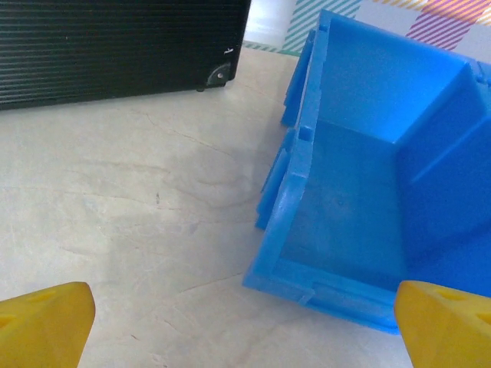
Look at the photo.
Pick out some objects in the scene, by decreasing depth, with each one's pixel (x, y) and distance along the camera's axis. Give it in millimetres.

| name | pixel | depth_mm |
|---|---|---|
| striped cloth | [255, 45] | 447 |
| striped cloth | [442, 24] | 423 |
| blue plastic bin | [380, 178] | 321 |

